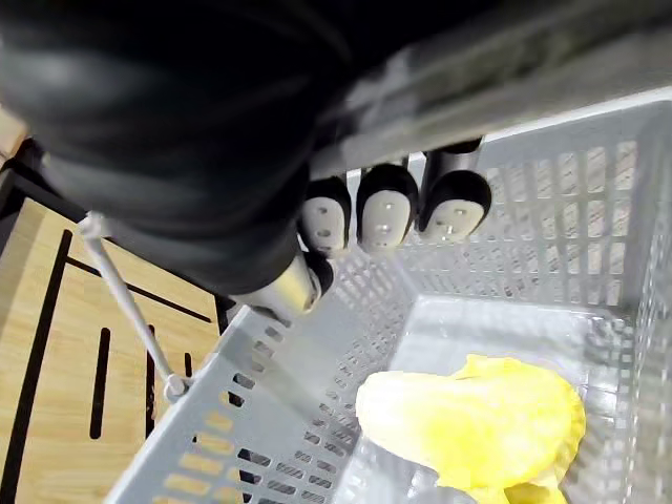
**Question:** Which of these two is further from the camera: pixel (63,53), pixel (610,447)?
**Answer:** pixel (610,447)

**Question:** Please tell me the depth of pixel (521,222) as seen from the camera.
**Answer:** about 9.6 inches

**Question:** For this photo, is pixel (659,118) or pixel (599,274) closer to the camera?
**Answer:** pixel (659,118)

